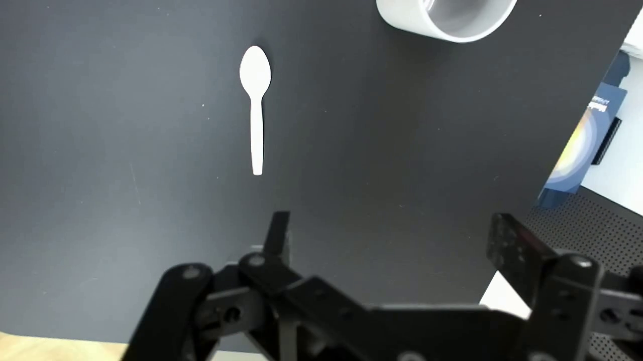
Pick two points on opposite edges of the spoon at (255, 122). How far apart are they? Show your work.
True span ≈ 14.7 cm
Edge pixels: (255, 45), (255, 175)
Span in pixels = 175 − 45 = 130 px
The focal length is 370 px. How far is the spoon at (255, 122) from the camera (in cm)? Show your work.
Distance = focal length × true span / span in pixels = 370 × 14.7 / 130 = 41.8 cm
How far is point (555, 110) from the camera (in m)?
0.486
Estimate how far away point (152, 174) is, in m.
0.420
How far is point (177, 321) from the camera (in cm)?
8.8
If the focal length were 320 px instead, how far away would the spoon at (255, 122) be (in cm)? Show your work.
Distance = focal length × true span / span in pixels = 320 × 14.7 / 130 = 36.2 cm
